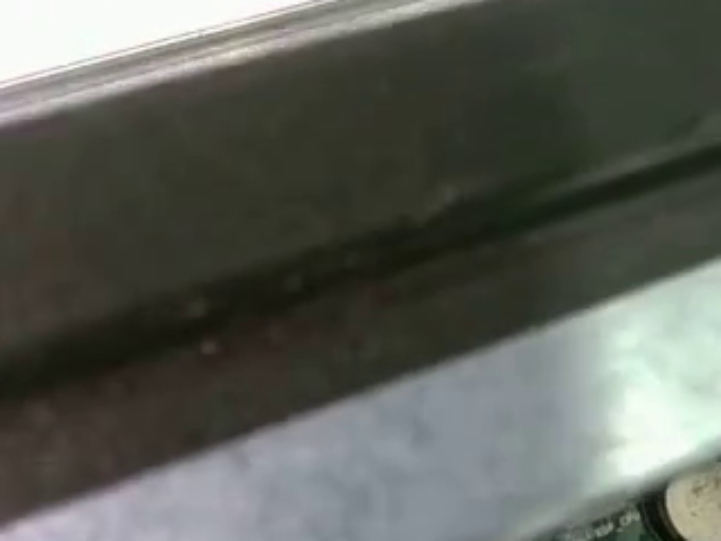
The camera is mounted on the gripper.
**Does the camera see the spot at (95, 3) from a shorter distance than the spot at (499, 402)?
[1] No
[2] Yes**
[1]

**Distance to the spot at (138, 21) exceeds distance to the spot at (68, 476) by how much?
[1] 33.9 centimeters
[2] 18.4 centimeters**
[2]

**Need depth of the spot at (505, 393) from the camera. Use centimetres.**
3.1 centimeters

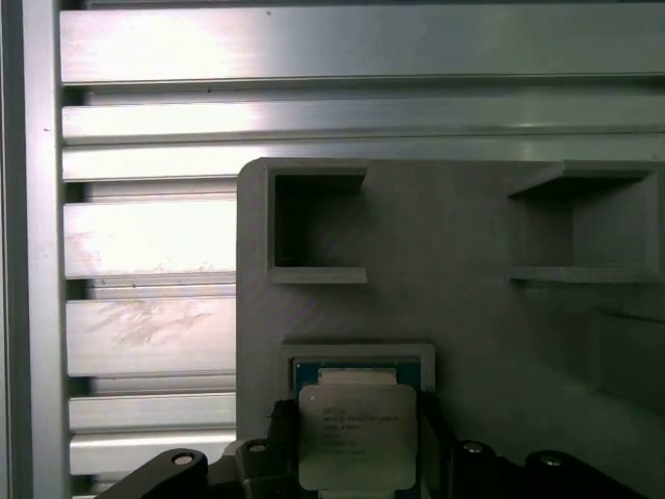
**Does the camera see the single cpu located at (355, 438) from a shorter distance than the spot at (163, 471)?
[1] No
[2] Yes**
[1]

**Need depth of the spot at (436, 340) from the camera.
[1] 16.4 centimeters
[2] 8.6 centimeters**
[1]

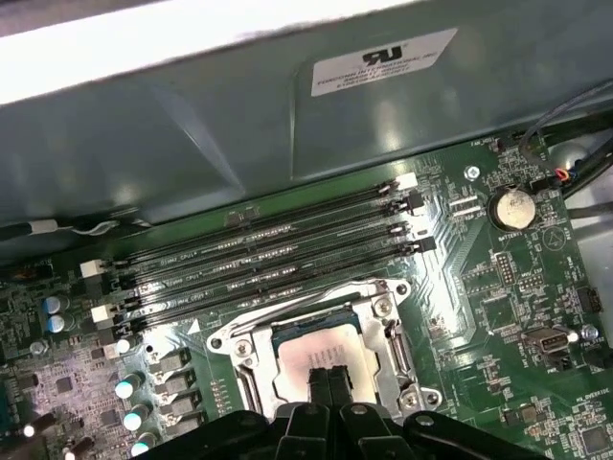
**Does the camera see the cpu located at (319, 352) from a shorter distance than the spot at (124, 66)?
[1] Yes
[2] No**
[2]

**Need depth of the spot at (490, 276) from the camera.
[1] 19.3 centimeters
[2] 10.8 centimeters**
[1]

